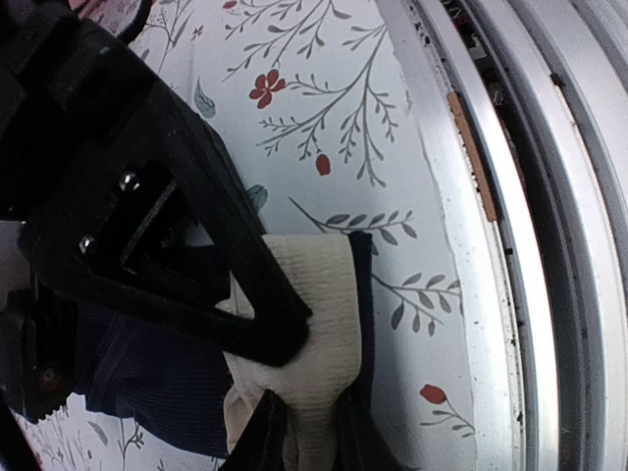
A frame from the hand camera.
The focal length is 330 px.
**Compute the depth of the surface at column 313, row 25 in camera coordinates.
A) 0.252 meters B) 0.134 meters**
B)

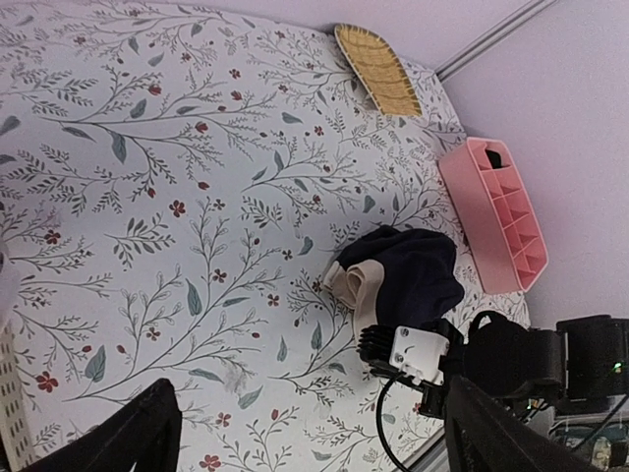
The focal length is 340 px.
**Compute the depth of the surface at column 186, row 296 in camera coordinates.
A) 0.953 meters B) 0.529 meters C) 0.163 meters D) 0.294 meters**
D)

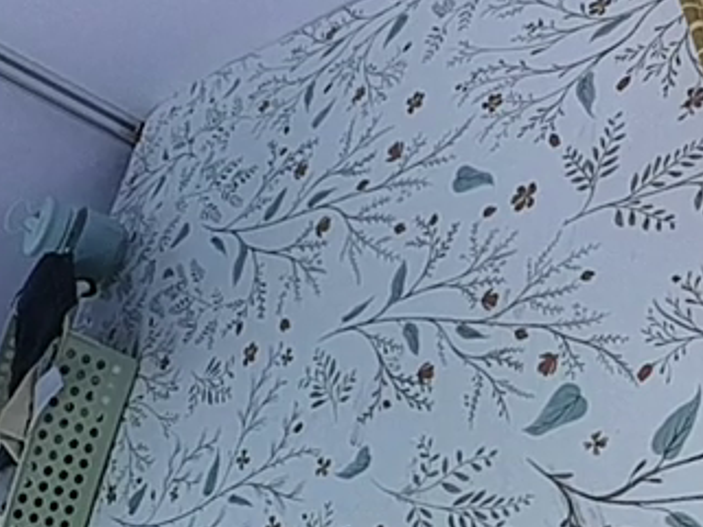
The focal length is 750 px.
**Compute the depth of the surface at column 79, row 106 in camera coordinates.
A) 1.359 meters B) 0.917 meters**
B)

